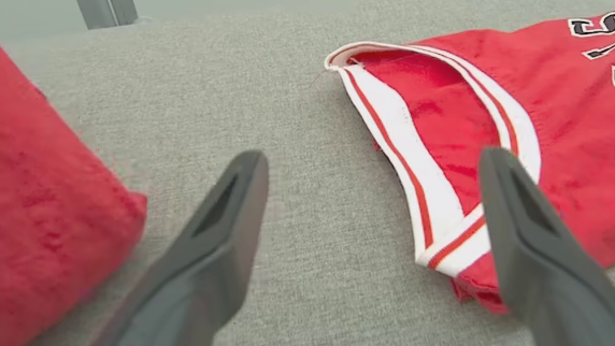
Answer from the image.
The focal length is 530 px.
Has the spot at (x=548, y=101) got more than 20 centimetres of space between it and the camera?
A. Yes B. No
A. Yes
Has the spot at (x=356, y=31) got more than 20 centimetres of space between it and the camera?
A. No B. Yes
B. Yes
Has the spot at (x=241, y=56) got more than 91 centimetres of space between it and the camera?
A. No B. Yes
A. No
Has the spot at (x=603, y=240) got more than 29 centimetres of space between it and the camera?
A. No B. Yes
A. No
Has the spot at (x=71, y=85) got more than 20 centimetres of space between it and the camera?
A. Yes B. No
A. Yes
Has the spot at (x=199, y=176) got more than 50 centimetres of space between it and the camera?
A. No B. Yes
A. No
